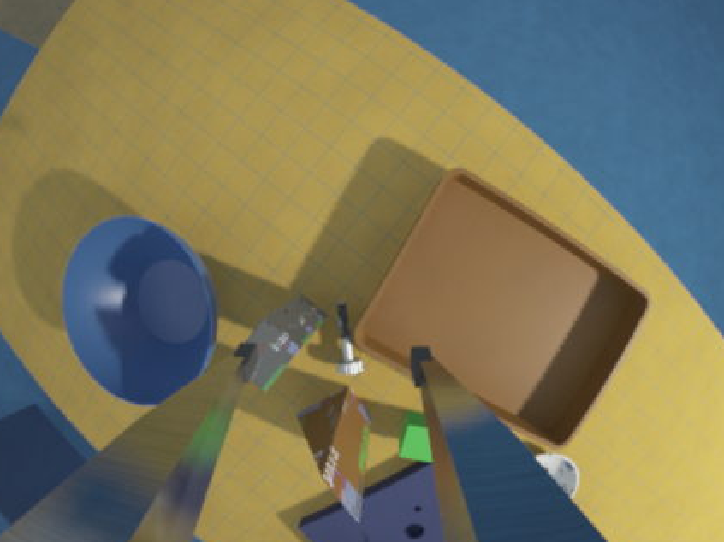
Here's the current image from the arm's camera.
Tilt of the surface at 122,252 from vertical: 31 deg
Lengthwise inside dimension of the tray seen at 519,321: 0.225 m
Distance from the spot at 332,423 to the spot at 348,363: 0.067 m
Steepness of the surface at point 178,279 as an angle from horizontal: 0 deg
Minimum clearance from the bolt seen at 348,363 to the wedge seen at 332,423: 0.019 m
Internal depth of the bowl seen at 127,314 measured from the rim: 0.077 m
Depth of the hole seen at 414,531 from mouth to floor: 0.013 m
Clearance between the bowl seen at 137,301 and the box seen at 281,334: 0.031 m
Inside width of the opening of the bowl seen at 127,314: 0.164 m
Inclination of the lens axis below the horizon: 84 deg
